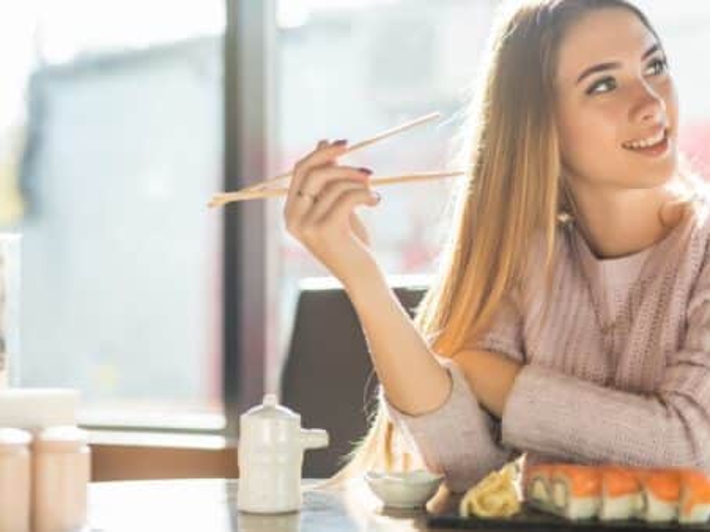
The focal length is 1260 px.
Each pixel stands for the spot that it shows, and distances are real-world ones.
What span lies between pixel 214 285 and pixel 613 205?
160cm

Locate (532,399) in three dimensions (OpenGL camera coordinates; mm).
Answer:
(222, -166, -1569)

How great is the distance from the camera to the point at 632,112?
1.71 meters

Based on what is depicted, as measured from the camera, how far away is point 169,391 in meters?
3.35

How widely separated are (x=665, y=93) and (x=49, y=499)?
1023mm

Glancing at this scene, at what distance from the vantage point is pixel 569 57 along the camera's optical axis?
179cm

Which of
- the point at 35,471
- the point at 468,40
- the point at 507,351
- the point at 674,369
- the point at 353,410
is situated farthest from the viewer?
the point at 468,40

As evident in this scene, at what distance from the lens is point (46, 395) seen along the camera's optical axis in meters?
1.18

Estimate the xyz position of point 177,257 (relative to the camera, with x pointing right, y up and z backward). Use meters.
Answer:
(-0.47, 0.02, -3.33)

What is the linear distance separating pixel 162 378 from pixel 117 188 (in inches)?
20.9

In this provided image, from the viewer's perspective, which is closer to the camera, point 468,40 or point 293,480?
point 293,480

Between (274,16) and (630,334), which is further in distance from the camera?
(274,16)

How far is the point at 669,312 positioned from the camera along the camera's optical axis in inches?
67.1

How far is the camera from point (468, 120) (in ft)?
6.42

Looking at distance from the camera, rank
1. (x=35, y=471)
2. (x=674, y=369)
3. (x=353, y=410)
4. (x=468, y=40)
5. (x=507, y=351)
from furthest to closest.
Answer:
1. (x=468, y=40)
2. (x=353, y=410)
3. (x=507, y=351)
4. (x=674, y=369)
5. (x=35, y=471)

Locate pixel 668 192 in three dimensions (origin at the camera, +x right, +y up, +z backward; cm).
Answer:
(46, 11, -185)

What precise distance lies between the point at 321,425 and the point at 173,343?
111 cm

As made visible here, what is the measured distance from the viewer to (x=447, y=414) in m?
1.67

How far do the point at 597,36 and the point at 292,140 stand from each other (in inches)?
58.9

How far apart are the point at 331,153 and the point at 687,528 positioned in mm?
571

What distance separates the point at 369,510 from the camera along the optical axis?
138 cm

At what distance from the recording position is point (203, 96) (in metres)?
3.29

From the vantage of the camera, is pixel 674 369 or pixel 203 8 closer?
pixel 674 369
